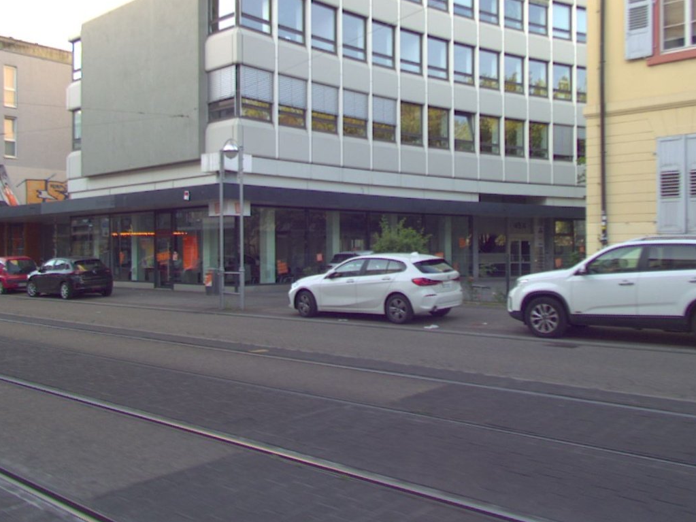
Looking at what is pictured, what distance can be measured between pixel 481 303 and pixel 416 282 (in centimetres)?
428

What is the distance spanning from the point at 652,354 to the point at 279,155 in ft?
57.4

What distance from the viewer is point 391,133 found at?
3016 cm

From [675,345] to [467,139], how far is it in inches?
944

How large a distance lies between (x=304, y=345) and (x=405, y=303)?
3552 millimetres

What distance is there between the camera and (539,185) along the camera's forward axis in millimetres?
35812

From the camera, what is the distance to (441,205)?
29787 millimetres

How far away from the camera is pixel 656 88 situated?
14754 millimetres

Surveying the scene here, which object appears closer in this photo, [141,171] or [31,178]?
[141,171]

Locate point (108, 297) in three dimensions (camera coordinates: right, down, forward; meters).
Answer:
(-8.62, 1.29, 24.19)

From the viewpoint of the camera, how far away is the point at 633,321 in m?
11.2

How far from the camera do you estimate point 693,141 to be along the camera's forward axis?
14.3 meters

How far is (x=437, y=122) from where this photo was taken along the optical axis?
35.2 m

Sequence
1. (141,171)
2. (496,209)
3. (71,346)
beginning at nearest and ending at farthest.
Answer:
(71,346) → (141,171) → (496,209)

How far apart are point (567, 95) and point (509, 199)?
6.23 m

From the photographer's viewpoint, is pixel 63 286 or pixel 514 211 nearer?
pixel 63 286

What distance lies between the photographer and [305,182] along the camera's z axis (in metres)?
26.6

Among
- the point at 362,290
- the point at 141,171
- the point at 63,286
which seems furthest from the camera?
the point at 141,171

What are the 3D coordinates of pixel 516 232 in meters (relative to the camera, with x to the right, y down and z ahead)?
(8.78, -1.47, 35.65)

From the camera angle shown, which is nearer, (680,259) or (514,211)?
(680,259)

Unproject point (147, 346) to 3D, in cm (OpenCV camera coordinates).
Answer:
(-303, 125, 1020)

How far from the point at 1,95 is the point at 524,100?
28.5 meters

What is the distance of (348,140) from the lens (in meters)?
28.1
